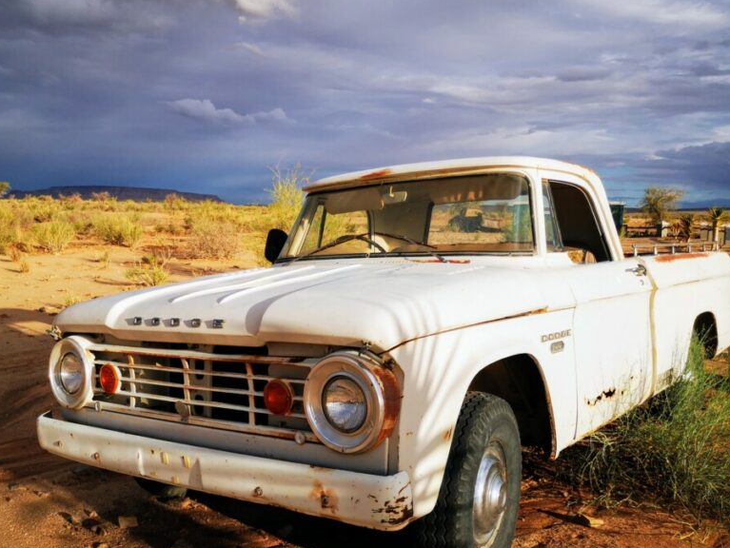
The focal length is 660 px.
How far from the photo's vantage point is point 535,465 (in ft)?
13.8

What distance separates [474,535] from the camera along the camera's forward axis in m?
2.61

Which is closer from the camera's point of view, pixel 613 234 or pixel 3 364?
pixel 613 234

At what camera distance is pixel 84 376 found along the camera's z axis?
2929 millimetres

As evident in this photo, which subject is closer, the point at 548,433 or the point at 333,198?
the point at 548,433

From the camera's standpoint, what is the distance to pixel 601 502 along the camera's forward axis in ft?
12.0

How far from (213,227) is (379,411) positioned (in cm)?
1471

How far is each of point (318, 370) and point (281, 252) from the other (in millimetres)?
2189

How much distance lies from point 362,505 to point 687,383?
9.42 feet

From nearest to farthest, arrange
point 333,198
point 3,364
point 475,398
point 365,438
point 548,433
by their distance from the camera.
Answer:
1. point 365,438
2. point 475,398
3. point 548,433
4. point 333,198
5. point 3,364

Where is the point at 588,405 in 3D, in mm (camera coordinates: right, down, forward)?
(1094, 646, 3276)

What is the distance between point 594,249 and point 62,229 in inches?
553

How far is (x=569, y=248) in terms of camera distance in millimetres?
3979

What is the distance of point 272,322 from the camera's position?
93.0 inches

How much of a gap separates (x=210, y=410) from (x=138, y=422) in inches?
15.4

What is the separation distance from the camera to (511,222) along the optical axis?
3.64 meters

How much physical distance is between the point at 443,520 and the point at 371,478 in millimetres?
442

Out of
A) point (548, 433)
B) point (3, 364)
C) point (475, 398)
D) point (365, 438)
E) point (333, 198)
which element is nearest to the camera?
point (365, 438)

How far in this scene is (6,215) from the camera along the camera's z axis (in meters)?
19.5

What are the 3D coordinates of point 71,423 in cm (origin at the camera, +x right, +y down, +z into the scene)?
(-132, 68, 293)

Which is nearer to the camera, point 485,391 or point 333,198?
point 485,391

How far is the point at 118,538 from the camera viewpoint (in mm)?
3226

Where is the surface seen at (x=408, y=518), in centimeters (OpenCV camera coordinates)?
(14, 80, 217)
